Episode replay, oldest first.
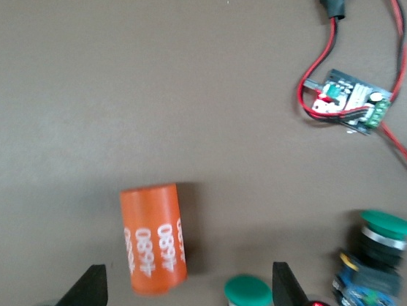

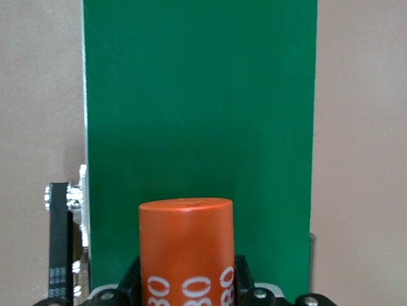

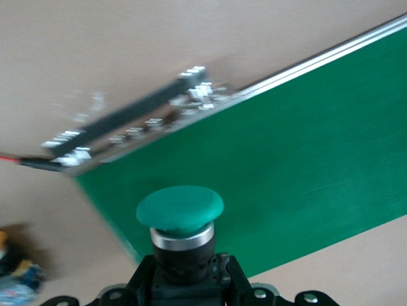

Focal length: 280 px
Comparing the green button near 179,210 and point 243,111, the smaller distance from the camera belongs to the green button near 179,210.
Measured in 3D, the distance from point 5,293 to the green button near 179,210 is 27 centimetres.
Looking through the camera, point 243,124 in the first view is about 24 centimetres away.
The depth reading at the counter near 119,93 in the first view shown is 25 centimetres.
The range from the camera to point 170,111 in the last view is 21 centimetres.
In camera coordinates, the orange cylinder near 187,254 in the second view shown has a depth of 11 centimetres.
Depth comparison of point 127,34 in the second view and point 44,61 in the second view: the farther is point 44,61 in the second view.
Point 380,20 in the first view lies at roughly 22 centimetres from the camera.
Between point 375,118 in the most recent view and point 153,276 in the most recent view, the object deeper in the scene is point 375,118 in the most recent view.
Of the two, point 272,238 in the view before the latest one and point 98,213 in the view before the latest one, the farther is point 272,238 in the view before the latest one.
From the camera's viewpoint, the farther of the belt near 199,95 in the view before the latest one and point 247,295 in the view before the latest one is the belt near 199,95 in the view before the latest one.
